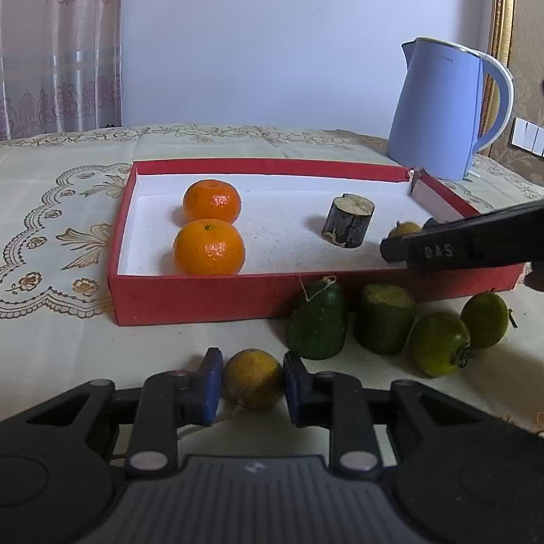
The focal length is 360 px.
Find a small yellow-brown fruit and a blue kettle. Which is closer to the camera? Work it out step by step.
Small yellow-brown fruit: at (253, 378), depth ≈ 14.1 cm
Blue kettle: at (440, 116), depth ≈ 47.7 cm
Compare the depths: 14.1 < 47.7
Closer: small yellow-brown fruit
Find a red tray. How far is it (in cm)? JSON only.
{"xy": [188, 299], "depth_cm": 18.3}
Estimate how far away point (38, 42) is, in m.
0.730
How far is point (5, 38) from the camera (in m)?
0.601
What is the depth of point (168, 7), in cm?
96.3
